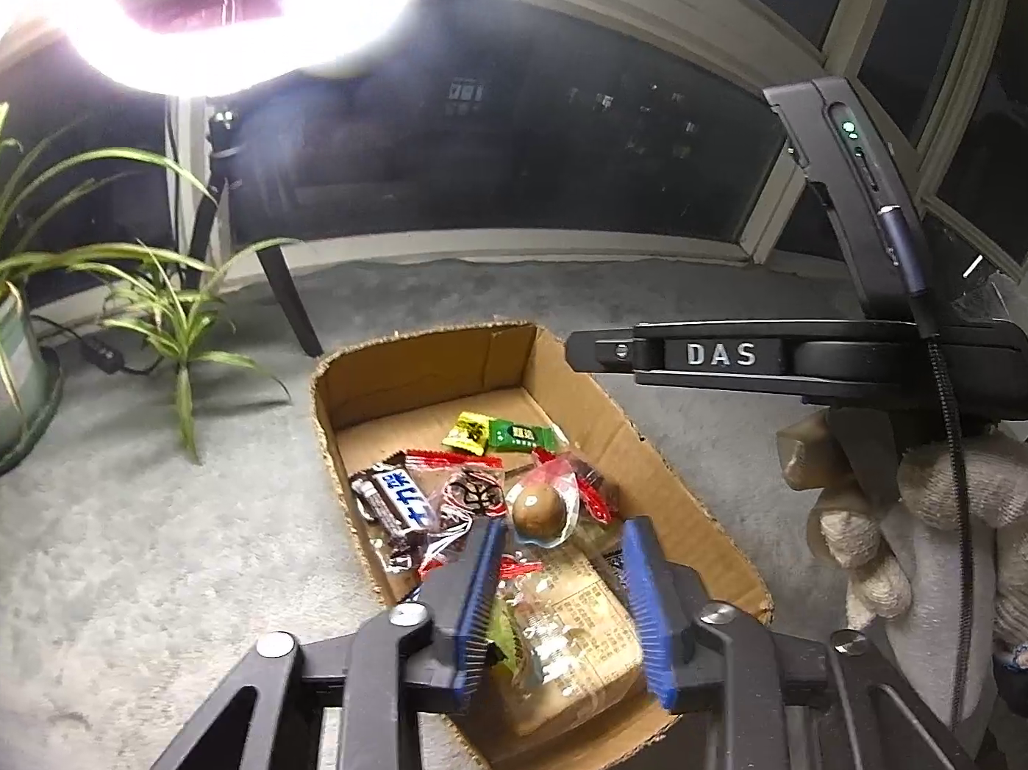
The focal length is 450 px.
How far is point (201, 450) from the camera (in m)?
0.240
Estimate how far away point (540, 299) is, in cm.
48.5
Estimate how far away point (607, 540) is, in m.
0.268
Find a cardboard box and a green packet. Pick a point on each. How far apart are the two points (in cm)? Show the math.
Cardboard box: at (385, 396), depth ≈ 29.6 cm
Green packet: at (507, 436), depth ≈ 31.1 cm
Offset in the image plane ≈ 8.8 cm
Depth offset = 31.1 − 29.6 = 1.5 cm
Total distance = √(offset in the image plane² + depth offset²) = √(8.8² + 1.5²) = 8.9 cm
